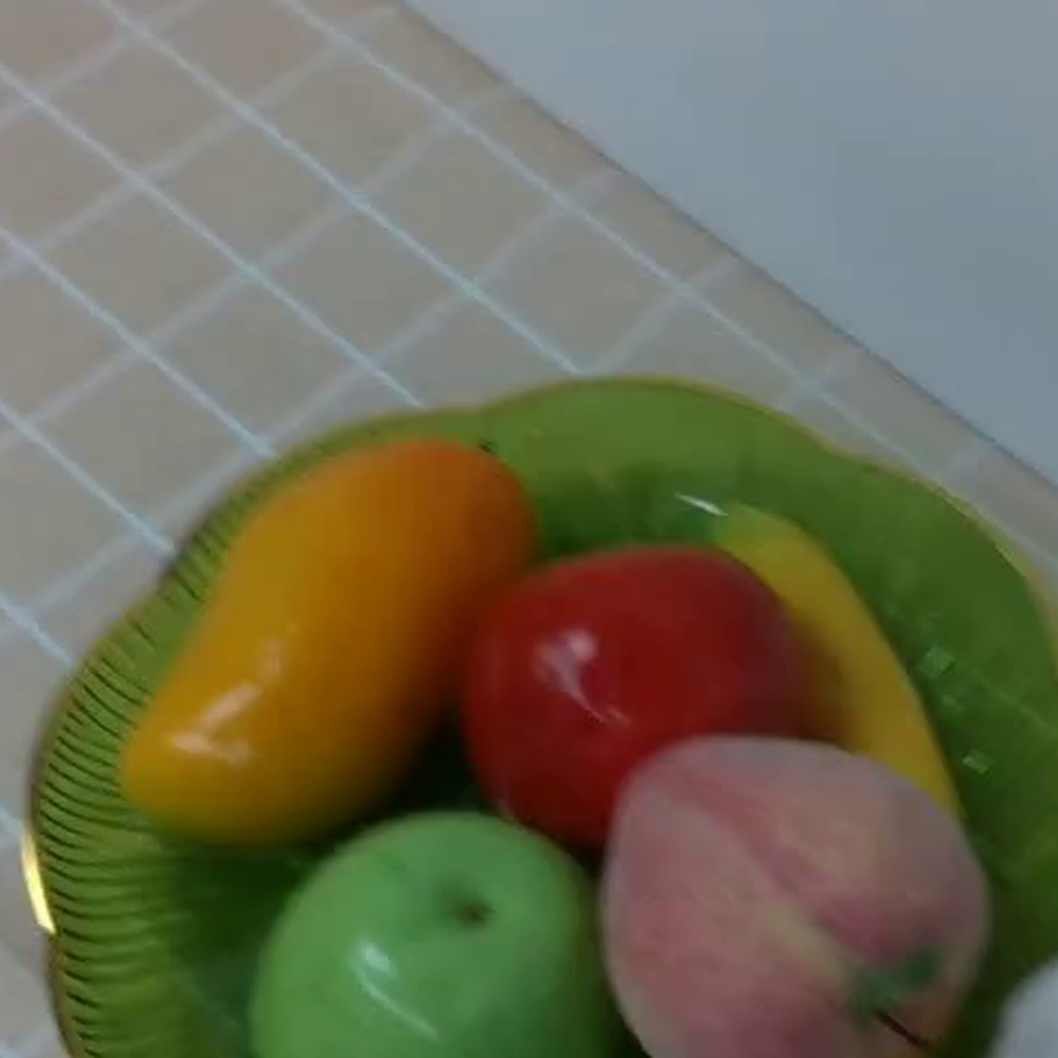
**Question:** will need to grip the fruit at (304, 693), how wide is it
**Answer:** 6.3 cm

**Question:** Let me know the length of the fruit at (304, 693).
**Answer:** 11.0 cm

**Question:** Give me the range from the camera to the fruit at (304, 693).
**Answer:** 46.8 cm

